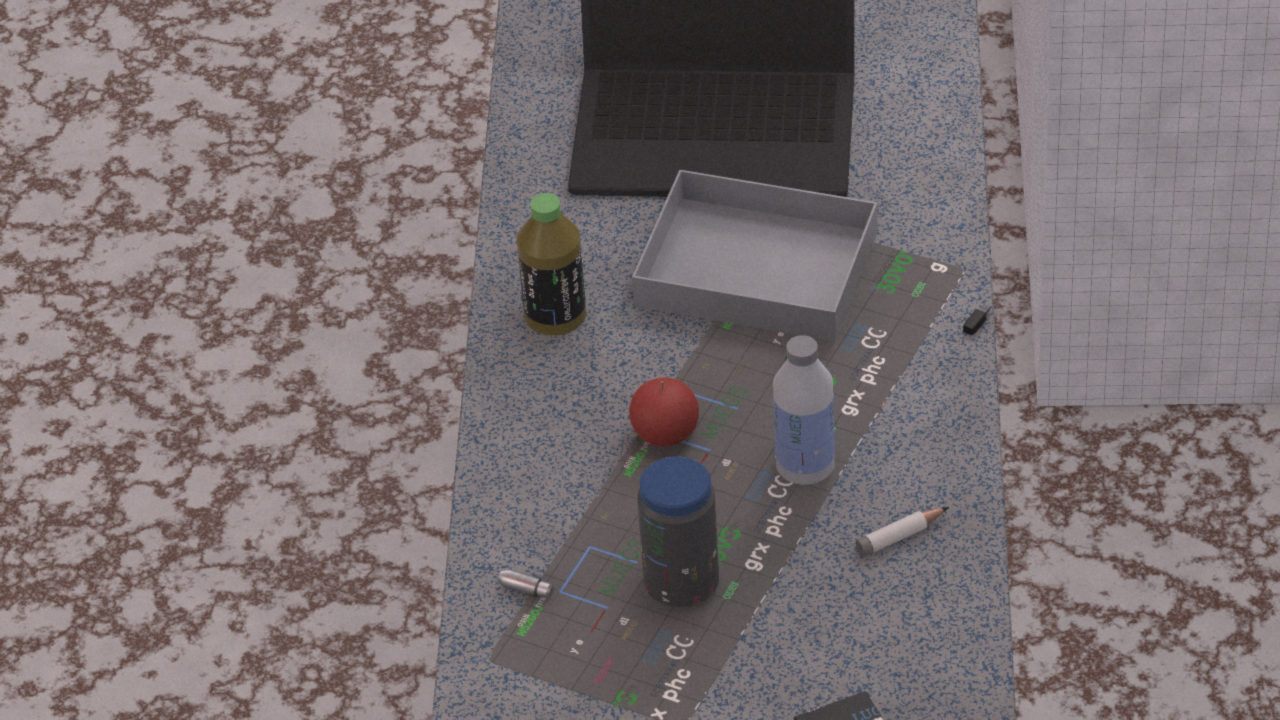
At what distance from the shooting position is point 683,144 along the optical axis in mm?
3989

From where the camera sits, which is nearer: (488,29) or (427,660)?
(427,660)

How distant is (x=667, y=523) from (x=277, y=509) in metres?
1.409

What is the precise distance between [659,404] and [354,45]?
1.911 m

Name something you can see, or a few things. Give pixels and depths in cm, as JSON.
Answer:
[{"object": "marker", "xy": [896, 531], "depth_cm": 355.8}]

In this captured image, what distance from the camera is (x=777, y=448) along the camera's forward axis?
11.880 feet

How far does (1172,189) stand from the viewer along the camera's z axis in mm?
4540

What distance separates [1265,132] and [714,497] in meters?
1.294

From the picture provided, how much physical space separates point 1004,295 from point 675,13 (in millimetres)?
1079

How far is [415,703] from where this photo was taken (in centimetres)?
450.6

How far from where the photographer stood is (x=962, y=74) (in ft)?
13.345

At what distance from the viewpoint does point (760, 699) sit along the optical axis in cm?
343.6

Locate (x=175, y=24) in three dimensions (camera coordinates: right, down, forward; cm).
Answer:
(-69.4, -50.1, 548.0)

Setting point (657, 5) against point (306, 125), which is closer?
point (657, 5)

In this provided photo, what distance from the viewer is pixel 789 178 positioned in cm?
394.0

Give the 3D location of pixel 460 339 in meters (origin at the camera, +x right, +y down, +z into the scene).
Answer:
(-0.243, -0.028, 4.963)

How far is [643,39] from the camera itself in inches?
159.83

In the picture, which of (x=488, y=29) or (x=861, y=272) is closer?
(x=861, y=272)
